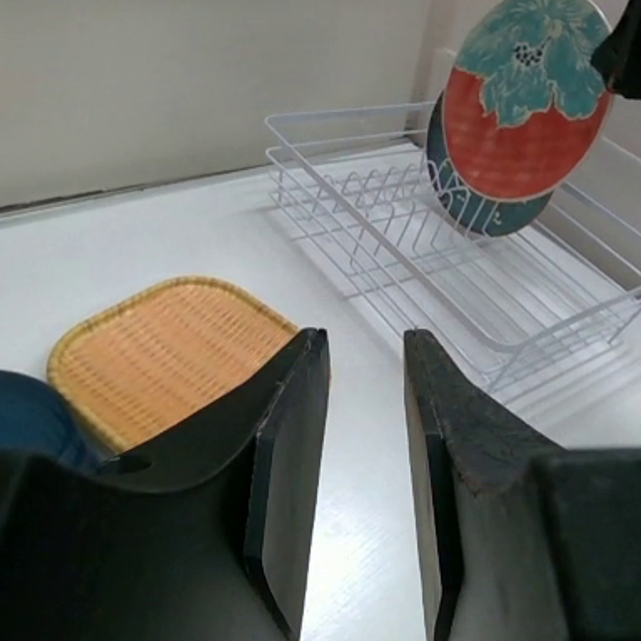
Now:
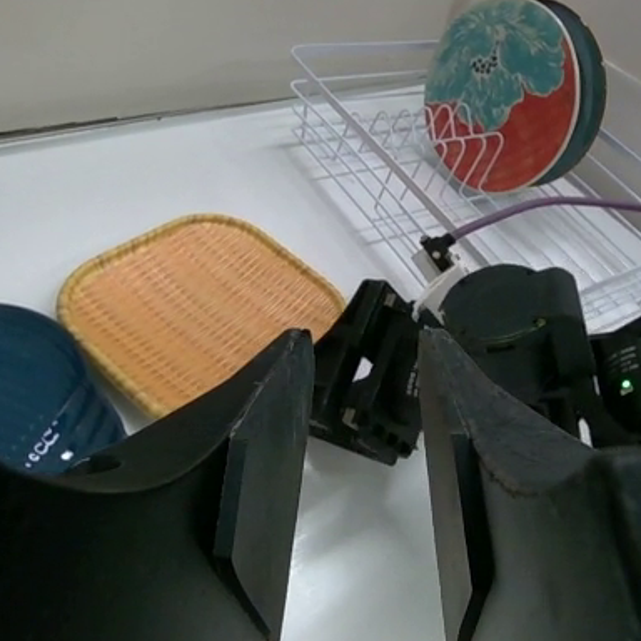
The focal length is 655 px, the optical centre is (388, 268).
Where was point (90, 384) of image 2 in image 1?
[81, 442]
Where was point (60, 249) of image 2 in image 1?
[49, 316]
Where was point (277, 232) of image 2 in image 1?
[258, 291]
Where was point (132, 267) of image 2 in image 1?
[119, 330]
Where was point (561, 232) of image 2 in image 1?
[531, 278]
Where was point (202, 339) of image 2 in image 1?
[188, 395]
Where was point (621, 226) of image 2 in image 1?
[588, 269]
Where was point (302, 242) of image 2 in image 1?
[282, 299]
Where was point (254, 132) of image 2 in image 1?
[233, 198]
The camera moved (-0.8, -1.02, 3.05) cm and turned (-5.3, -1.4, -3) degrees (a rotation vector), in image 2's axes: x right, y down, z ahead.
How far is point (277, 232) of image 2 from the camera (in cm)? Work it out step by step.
Same point in image 1: (258, 291)
Lens distortion: small
Corrected for the turn = (258, 291) rotated by (5.3, 1.4, 3) degrees = (275, 224)
Shift in y = 224 - 232 = -8 px, too small to triangulate
Depth by eye ≈ 65.1 cm
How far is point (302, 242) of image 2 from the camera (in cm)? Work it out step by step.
Same point in image 1: (282, 299)
Lens distortion: small
Corrected for the turn = (282, 299) rotated by (5.3, 1.4, 3) degrees = (298, 233)
Shift in y = 233 - 242 = -9 px, too small to triangulate
Depth by eye ≈ 65.1 cm
